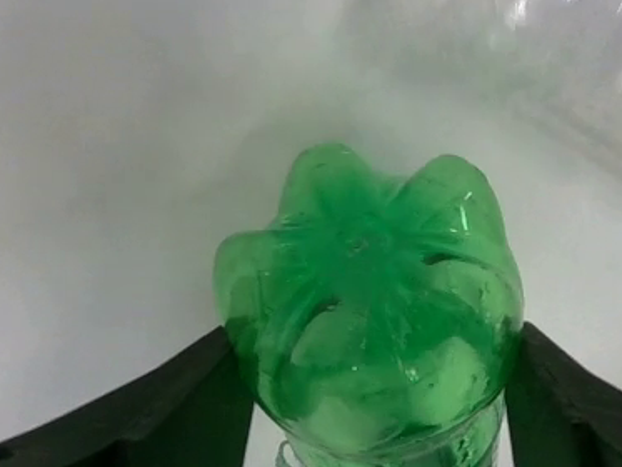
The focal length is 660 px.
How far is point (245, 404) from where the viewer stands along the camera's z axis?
0.138 m

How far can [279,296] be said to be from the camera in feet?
0.428

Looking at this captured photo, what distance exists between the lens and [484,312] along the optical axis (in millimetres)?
126

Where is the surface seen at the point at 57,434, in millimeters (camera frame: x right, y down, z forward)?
(-32, 25, 87)

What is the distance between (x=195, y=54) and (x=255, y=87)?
0.016m

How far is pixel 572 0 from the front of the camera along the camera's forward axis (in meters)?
0.160

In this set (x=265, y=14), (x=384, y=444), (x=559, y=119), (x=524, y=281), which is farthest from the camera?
(x=524, y=281)

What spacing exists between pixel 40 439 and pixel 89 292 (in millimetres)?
123

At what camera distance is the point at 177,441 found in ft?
0.320

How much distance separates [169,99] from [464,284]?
0.295 feet

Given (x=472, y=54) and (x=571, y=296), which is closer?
(x=472, y=54)

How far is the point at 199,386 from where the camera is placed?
10.7 centimetres

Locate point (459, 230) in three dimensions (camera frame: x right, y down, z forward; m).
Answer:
(0.031, -0.001, 0.132)

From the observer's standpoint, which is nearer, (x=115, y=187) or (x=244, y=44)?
(x=244, y=44)

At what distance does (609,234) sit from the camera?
0.205m

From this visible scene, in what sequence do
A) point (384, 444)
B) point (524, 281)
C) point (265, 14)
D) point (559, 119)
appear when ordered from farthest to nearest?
point (524, 281) → point (559, 119) → point (265, 14) → point (384, 444)

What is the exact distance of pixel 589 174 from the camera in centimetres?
19.1

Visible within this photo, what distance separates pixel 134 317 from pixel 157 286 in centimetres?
1.5

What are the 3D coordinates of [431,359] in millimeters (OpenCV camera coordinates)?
(22, 23, 118)

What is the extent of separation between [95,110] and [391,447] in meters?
0.109

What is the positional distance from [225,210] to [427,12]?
7.7 cm

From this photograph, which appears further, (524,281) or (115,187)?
(524,281)

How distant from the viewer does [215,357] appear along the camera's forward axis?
4.67 inches
